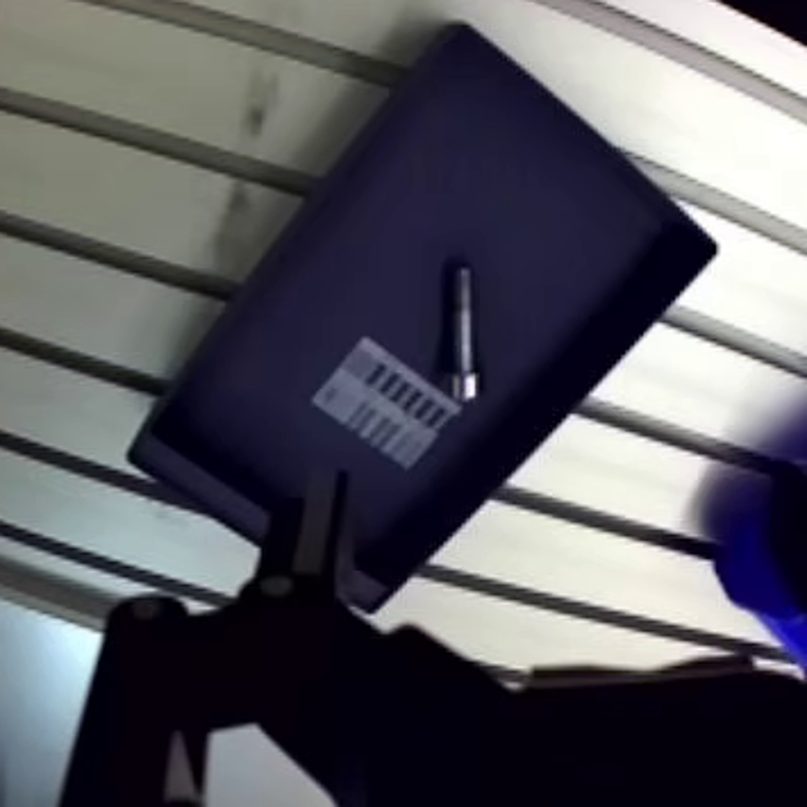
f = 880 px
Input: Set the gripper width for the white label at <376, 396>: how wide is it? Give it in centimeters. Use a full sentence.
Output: The white label at <376, 396> is approximately 4.8 centimeters in width.
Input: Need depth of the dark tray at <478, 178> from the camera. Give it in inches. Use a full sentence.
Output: The estimated depth of the dark tray at <478, 178> from the camera is 12.5 inches.
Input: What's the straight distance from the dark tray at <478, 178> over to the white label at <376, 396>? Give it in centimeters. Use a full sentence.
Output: The segment joining the dark tray at <478, 178> and the white label at <376, 396> has a length of 9.6 centimeters.
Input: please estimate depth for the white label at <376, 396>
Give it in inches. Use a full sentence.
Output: The estimated depth of the white label at <376, 396> from the camera is 13.8 inches.
